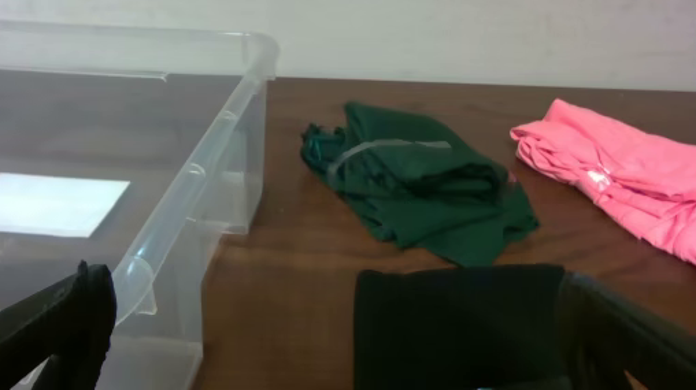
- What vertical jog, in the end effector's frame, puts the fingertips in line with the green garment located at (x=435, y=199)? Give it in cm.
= down by 11.6
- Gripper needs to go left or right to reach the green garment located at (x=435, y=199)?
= right
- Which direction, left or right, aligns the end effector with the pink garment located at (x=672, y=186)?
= right
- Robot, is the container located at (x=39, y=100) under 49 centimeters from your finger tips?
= yes
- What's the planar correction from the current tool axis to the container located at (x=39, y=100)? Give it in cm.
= left by 25.9, down by 5.5
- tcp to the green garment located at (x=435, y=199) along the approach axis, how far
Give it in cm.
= 22.9
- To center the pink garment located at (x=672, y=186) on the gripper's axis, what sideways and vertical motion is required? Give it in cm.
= right by 27.9, down by 11.5
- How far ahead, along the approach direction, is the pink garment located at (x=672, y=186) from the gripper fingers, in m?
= 0.248
